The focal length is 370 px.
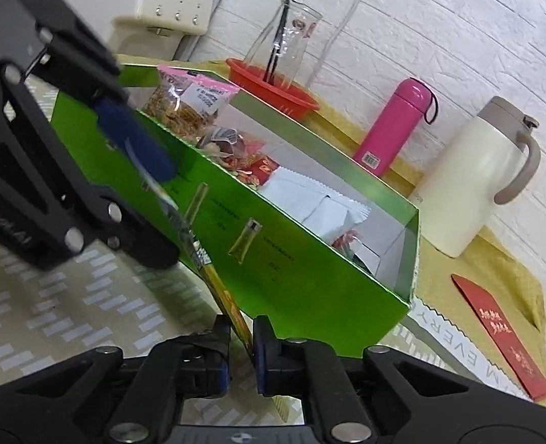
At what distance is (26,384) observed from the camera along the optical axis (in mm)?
61

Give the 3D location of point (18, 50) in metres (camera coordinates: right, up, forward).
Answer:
(-0.094, 0.065, 0.108)

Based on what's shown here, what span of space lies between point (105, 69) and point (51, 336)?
0.136 metres

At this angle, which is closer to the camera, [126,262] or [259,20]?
[126,262]

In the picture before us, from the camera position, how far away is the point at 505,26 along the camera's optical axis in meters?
0.525

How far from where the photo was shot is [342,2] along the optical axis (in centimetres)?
65.5

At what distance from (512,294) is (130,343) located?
654 millimetres

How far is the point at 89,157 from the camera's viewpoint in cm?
24.0

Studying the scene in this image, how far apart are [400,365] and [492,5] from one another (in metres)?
0.721

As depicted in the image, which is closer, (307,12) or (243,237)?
(243,237)

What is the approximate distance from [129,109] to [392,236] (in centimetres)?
29.2

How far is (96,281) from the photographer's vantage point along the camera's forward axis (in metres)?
0.186

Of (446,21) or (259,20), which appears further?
(259,20)

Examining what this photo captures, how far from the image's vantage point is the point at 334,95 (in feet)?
2.334

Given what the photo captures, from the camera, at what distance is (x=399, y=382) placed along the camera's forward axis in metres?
0.074

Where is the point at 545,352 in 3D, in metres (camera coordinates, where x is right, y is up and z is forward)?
(0.455, -0.208, 0.478)

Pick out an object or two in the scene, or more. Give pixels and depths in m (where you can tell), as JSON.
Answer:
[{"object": "green cardboard box", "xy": [293, 265], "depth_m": 0.200}, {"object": "thin yellow-printed flat snack packet", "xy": [227, 301]}]

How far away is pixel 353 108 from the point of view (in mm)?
699
